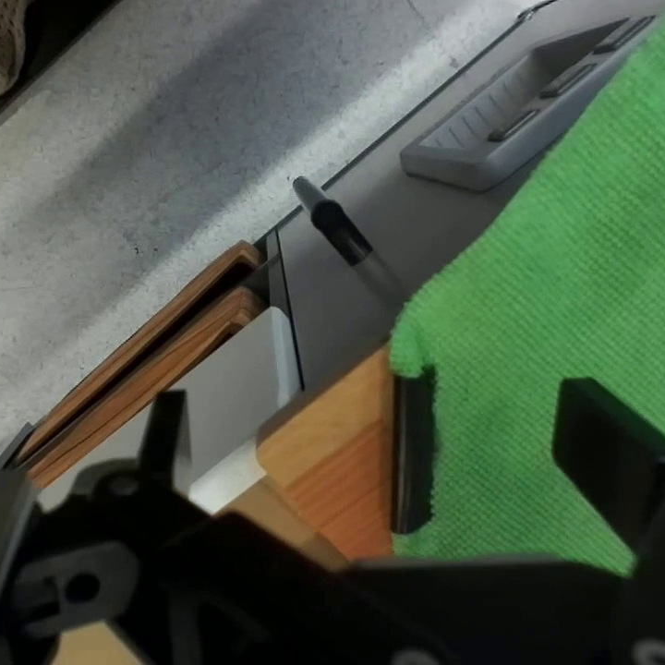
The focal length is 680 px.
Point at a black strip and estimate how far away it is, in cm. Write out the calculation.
Location: (413, 453)
Edges: (413, 532), (415, 378)
Span in pixels = √((415 − 413)² + (532 − 378)²) = 154 px
Physical span ≈ 4.7 cm
Depth = focal length × physical span / span in pixels = 680 × 4.7 / 154 = 20.8 cm
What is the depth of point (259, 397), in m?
0.25
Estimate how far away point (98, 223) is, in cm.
77.0
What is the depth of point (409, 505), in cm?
20.0
